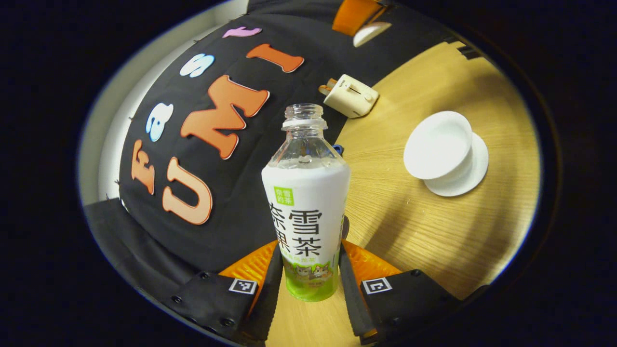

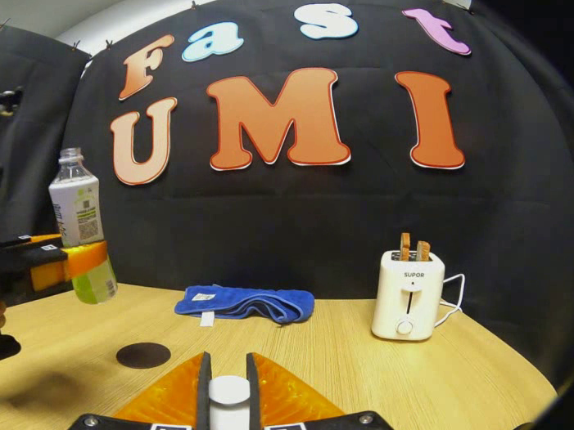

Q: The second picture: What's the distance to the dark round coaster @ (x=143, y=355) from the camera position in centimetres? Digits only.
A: 31.3
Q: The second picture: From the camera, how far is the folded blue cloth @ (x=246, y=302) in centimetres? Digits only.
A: 51.4
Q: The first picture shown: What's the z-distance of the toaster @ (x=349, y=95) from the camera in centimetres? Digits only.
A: 42.6
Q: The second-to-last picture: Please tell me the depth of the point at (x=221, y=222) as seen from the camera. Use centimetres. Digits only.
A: 53.6
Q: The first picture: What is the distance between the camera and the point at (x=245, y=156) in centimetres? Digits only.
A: 52.5
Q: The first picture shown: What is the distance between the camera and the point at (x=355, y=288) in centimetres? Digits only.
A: 6.4
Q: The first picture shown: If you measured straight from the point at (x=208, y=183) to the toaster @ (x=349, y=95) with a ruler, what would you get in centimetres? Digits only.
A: 61.9
